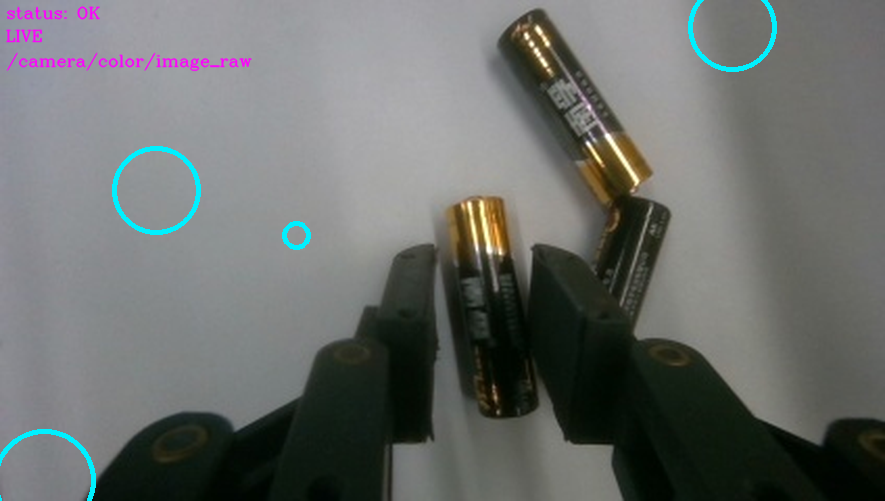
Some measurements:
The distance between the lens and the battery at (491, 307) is 9.6 centimeters.
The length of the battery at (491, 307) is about 5.0 centimeters.
